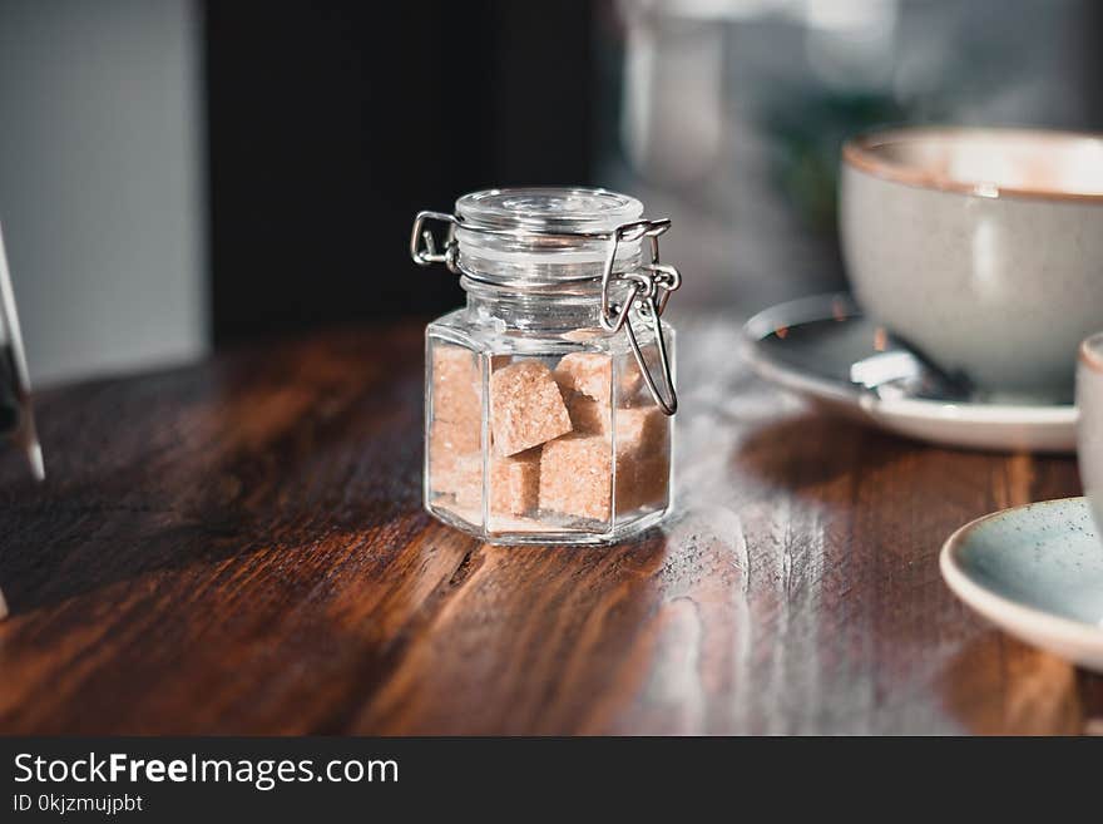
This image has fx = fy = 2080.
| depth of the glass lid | 49.6 centimeters |
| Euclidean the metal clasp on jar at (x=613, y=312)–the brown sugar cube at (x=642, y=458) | 3.6 centimeters |
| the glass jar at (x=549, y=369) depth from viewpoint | 49.3 centimeters |
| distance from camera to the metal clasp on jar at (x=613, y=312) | 50.1 centimeters |
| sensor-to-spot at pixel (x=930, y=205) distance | 57.3 centimeters |
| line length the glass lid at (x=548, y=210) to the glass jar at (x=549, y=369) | 3.8 centimeters |
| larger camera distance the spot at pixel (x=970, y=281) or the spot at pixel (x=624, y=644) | the spot at pixel (x=970, y=281) |
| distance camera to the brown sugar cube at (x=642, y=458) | 50.7 centimeters |
